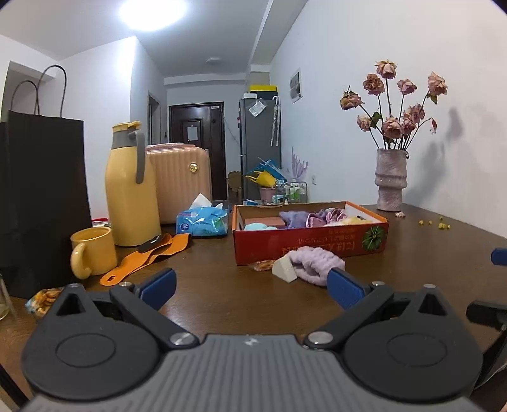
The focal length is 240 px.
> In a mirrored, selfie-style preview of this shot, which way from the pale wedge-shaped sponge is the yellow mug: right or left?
right
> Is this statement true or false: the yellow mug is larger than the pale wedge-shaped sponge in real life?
true
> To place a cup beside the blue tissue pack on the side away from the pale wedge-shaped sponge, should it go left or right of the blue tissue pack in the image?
left
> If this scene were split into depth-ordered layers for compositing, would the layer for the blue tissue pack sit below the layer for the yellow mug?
yes
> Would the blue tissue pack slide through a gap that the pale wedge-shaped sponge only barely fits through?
no
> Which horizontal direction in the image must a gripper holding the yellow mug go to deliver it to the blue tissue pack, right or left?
right
